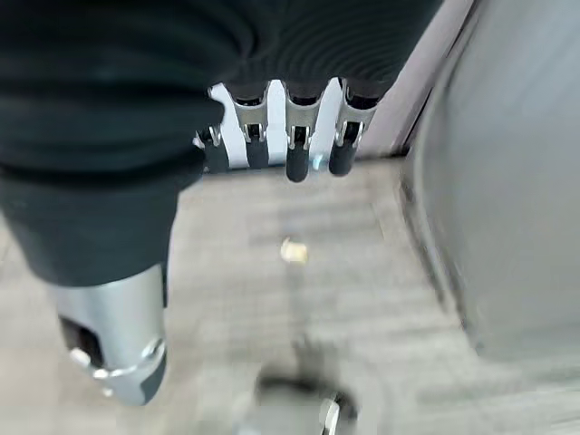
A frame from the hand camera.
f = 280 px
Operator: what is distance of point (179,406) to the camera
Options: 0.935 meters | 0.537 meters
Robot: 0.537 meters
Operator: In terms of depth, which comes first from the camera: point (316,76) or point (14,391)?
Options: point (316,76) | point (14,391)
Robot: point (316,76)
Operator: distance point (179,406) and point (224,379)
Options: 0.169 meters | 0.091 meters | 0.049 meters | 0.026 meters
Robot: 0.091 meters
